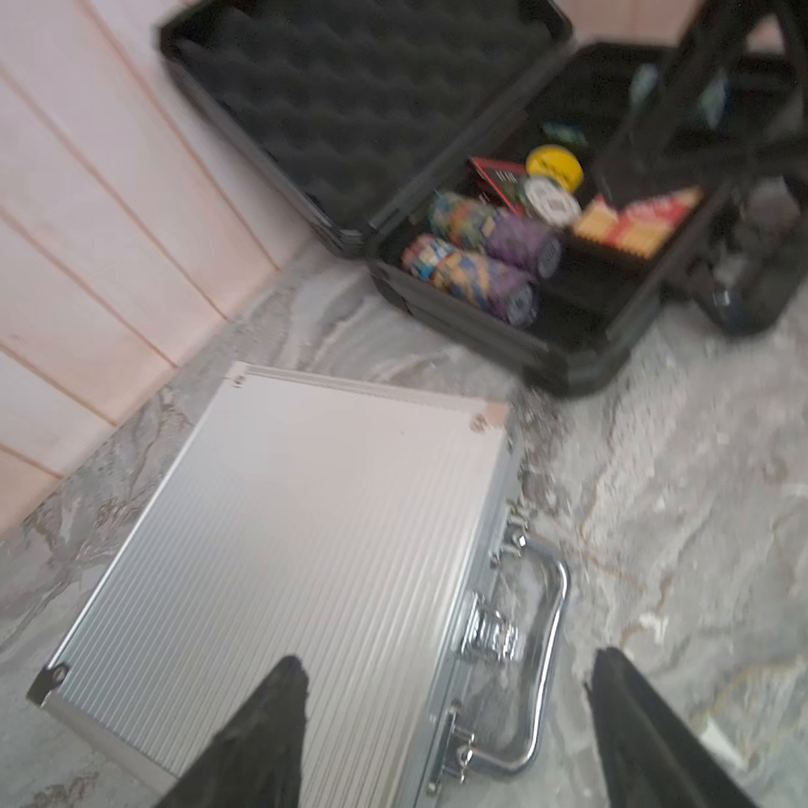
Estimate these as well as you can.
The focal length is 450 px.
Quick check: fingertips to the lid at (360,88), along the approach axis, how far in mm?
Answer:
408
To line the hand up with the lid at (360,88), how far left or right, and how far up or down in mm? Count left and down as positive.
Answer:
[78, -146]
